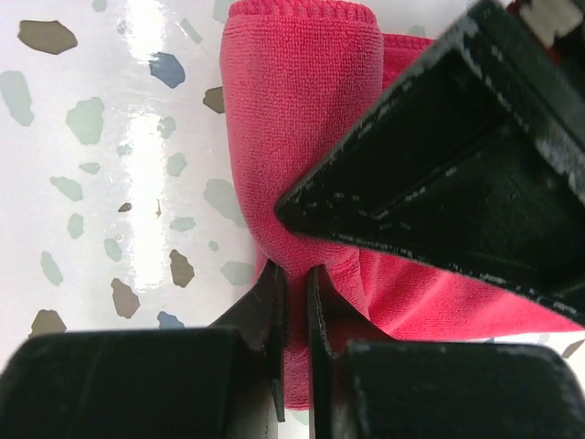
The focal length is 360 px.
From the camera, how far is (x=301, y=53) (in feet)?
0.376

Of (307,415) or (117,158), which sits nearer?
(117,158)

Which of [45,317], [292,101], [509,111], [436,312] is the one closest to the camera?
[509,111]

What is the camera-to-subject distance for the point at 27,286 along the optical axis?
163 mm

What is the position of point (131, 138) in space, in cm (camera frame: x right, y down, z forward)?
(-7.3, -3.7, 15.4)

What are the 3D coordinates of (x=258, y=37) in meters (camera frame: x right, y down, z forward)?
(-0.013, -0.060, 0.115)

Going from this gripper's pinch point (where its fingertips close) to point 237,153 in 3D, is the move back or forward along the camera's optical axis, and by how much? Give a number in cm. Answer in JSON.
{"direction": "back", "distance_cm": 2.0}

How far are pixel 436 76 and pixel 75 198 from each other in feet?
0.500

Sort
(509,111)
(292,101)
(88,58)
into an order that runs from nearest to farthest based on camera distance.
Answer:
(509,111)
(292,101)
(88,58)

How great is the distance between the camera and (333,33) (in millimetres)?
115

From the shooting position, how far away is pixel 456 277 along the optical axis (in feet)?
0.620

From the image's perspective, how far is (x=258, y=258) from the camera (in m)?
0.174

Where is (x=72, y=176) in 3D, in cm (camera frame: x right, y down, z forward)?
(-9.9, -2.1, 15.5)

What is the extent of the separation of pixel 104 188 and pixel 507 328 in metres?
0.224

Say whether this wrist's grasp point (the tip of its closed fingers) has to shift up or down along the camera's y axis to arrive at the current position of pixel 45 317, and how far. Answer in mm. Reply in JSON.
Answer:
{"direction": "down", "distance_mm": 26}

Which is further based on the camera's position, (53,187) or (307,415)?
(307,415)

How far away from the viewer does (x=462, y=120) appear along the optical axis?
3.18 inches

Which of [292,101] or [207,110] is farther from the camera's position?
[207,110]

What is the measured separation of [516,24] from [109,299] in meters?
0.183

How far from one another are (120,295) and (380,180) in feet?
0.452

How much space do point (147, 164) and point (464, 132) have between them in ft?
0.425

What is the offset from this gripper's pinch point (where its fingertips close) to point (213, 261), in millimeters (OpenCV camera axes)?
(-40, -1, 24)

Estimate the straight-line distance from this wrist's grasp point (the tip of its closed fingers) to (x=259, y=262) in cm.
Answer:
2.8

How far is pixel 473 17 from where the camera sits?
66mm

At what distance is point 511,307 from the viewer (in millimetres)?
199

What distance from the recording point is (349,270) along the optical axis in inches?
5.71

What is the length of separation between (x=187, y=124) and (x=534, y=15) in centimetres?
12.9
